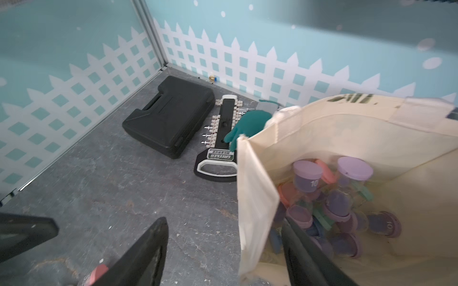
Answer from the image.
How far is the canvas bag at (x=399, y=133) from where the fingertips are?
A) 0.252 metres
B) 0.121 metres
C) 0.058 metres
A
